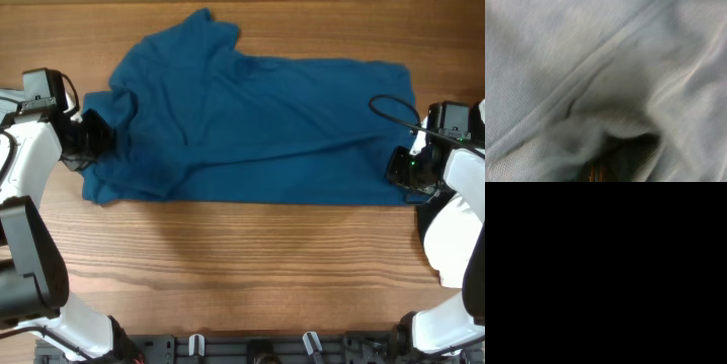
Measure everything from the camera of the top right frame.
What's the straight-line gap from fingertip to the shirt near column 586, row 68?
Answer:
Roughly 6.6 cm
